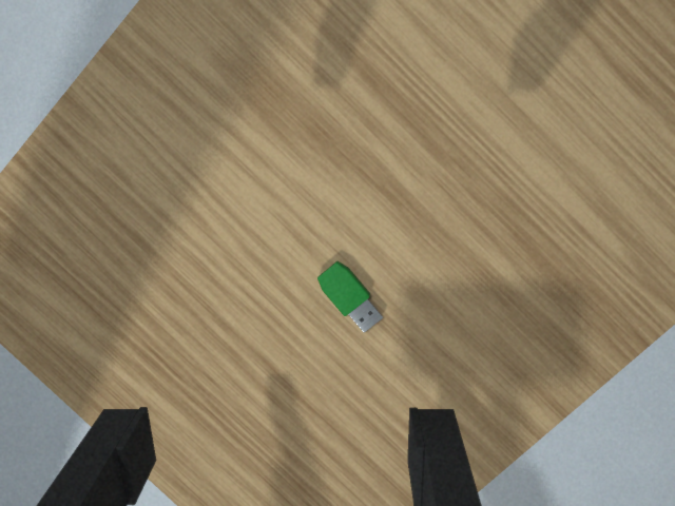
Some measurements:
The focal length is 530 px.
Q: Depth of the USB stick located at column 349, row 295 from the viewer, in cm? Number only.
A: 24.8
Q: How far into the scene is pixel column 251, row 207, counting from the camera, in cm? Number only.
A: 25.3
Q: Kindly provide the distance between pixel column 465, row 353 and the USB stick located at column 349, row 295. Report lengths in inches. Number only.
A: 2.5
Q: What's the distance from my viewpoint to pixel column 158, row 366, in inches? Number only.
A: 10.6
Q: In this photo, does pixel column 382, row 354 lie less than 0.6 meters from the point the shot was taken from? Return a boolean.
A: true
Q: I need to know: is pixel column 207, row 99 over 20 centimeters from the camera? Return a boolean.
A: true
